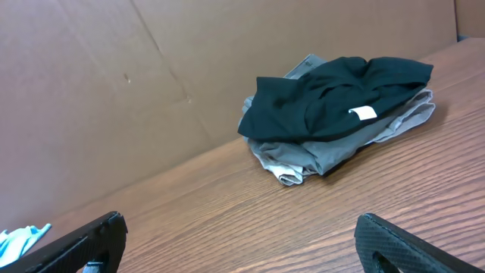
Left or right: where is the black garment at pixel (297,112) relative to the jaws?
right
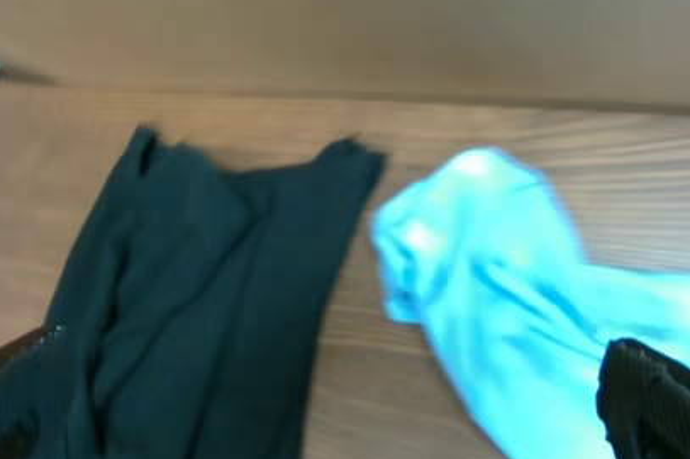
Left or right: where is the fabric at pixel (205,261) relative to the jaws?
left
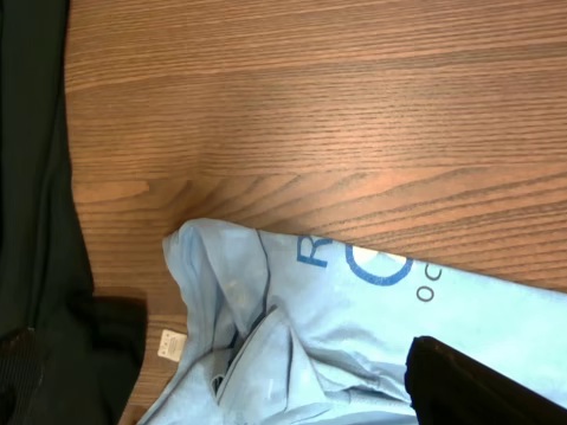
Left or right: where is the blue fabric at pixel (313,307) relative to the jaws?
right
